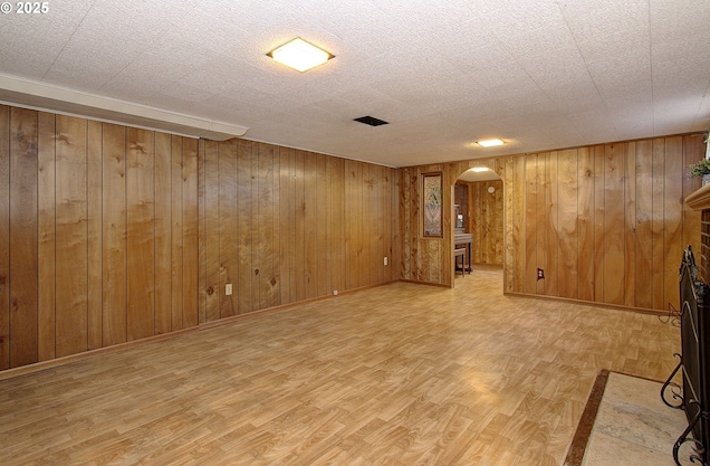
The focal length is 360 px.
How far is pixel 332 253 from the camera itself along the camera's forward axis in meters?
5.89

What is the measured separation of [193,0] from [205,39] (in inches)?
14.4

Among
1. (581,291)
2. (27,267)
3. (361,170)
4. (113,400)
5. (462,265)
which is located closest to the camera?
(113,400)

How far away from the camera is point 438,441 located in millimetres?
2029

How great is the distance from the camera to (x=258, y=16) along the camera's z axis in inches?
72.2

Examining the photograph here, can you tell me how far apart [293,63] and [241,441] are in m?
2.32

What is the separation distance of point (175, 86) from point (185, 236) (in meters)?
1.82

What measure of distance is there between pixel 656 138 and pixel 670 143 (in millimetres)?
160

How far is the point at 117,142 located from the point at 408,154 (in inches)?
156

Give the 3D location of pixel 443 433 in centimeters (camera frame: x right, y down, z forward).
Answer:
(52, 118, 212)

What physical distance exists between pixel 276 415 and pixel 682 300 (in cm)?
281

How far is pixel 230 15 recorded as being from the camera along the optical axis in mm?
1823

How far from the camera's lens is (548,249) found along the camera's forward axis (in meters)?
5.52

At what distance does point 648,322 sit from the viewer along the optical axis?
4.36 metres

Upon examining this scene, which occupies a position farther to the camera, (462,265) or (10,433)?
(462,265)

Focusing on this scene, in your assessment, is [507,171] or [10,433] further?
[507,171]

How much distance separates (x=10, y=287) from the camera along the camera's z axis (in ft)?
9.70

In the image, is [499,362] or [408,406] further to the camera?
[499,362]

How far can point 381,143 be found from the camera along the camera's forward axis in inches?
195

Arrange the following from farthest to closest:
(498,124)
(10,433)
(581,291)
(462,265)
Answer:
(462,265)
(581,291)
(498,124)
(10,433)

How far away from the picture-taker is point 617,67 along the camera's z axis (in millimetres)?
2465

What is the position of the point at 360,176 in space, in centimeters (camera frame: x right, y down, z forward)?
(9, -103, 646)

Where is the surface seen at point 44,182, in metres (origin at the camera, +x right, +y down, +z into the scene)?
(-2.70, -0.44, 3.11)
